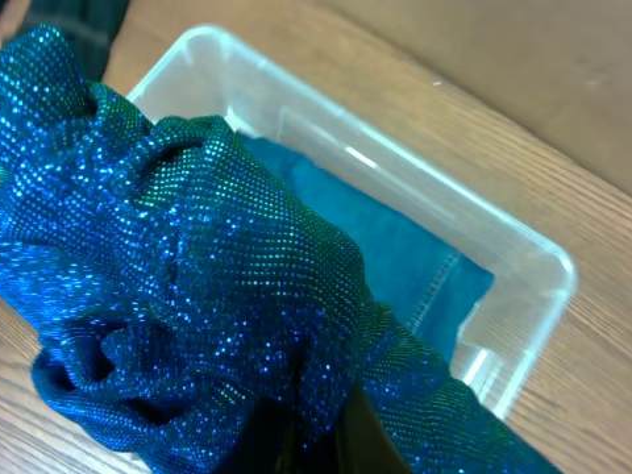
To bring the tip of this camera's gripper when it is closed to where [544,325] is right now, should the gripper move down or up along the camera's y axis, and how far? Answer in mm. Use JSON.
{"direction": "down", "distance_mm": 34}

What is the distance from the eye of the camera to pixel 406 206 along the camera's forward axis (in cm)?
41.2

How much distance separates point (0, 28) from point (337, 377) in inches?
25.50

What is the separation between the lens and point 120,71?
1.678 feet

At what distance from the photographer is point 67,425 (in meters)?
0.42

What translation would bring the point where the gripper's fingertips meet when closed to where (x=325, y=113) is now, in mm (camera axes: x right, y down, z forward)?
(9, -141, 275)

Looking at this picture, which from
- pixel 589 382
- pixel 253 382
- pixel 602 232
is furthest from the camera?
pixel 602 232

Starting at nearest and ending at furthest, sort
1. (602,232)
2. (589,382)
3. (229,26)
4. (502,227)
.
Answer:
(502,227) < (589,382) < (602,232) < (229,26)

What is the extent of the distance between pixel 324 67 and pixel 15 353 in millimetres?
465

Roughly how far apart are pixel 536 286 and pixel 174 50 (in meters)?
0.38

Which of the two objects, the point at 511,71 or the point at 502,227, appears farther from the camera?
the point at 511,71

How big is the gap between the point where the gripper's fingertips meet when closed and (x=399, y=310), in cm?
33.1

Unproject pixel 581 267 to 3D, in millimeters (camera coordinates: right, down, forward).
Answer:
(299, 35, 480)

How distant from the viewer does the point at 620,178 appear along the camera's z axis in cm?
49.2

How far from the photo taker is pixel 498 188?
0.50 m

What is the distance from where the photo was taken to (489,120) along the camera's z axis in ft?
1.70

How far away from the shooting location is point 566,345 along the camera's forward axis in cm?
45.9

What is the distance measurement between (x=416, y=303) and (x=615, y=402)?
0.25 metres

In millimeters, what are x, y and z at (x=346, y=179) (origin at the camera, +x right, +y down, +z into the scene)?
(32, -59, 439)

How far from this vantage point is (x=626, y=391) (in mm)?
451

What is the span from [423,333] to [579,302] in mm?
203

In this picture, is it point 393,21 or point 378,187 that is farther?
point 393,21

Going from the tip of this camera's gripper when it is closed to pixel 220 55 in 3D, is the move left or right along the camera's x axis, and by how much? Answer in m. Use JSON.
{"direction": "left", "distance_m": 0.086}

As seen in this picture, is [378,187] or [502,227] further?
[378,187]

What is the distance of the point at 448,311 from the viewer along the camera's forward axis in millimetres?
405

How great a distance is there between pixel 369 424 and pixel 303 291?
0.126ft

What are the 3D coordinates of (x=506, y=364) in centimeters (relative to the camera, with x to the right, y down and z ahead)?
(15.2, 10.2, 34.1)
